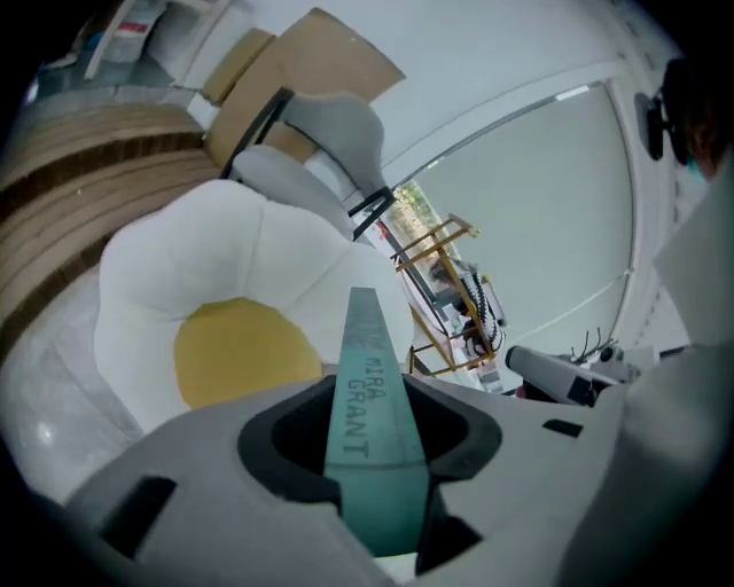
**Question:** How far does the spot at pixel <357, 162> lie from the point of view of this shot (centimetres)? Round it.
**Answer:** 64 centimetres, roughly.

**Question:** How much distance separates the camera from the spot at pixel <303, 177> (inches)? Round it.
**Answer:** It's about 20 inches away.

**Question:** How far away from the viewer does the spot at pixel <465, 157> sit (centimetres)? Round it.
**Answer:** Maybe 73 centimetres.

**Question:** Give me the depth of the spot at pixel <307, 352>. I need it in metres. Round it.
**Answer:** The depth is 0.51 metres.

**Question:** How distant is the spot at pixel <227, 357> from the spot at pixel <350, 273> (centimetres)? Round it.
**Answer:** Around 38 centimetres.

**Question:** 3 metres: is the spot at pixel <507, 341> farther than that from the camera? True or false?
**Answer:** false

